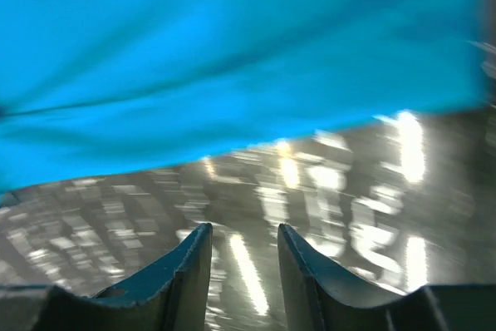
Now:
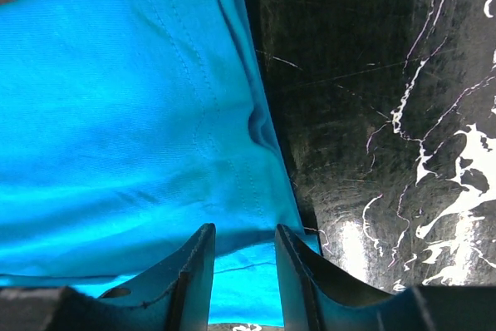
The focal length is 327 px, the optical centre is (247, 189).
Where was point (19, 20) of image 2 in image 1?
out of view
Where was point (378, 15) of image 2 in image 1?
out of view
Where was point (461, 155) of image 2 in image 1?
out of view
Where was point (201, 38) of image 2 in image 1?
out of view
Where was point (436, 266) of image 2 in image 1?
out of view
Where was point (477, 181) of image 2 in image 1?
out of view
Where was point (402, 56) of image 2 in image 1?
out of view
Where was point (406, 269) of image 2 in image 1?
out of view
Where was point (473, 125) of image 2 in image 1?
out of view
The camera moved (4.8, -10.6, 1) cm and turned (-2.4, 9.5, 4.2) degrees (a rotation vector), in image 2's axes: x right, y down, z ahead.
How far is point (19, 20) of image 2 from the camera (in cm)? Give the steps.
Same point in image 1: out of view, so can't triangulate
Depth by eye: about 11.5 cm
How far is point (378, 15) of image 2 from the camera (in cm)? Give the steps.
Same point in image 1: out of view, so can't triangulate
Depth by eye: about 10.1 cm
